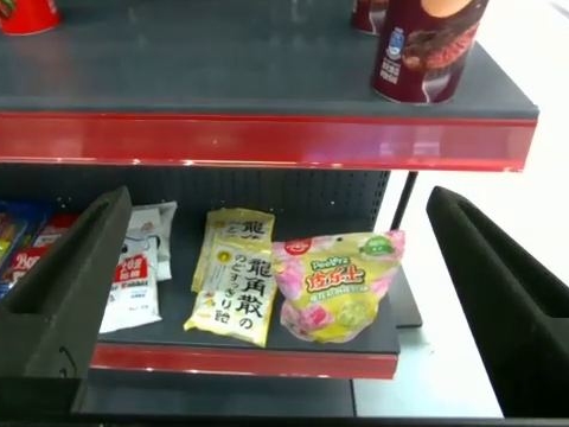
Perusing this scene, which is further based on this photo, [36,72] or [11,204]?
[11,204]

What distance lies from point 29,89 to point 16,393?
1.099 ft

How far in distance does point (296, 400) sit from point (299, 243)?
600 millimetres

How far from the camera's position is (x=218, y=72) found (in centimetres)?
34.0

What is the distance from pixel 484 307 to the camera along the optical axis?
9.9cm

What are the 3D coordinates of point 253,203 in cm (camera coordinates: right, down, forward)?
(-6.3, -1.9, 78.9)

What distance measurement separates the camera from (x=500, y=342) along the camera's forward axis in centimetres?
9.3

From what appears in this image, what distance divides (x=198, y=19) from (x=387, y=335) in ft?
1.741

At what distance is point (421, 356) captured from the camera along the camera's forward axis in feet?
3.883

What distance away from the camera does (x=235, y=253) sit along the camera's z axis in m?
0.694

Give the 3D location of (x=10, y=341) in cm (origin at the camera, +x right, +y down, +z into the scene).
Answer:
(-5.0, 2.3, 6.7)

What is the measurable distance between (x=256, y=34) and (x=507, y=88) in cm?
23.9

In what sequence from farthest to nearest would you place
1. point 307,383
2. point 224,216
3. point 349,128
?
point 307,383
point 224,216
point 349,128

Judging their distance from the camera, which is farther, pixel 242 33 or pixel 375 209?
pixel 375 209

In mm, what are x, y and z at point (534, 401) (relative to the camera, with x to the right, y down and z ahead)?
(49, 37, 82)

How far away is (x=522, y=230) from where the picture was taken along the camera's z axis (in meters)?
1.568

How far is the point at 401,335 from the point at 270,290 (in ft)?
2.333

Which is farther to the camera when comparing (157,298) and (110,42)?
(157,298)

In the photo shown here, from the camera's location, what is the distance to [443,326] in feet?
4.093

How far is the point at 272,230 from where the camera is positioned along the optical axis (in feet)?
2.488

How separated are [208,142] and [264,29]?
0.197 metres

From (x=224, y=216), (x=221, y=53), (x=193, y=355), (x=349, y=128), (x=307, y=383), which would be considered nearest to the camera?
(x=349, y=128)

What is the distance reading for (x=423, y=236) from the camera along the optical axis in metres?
1.467
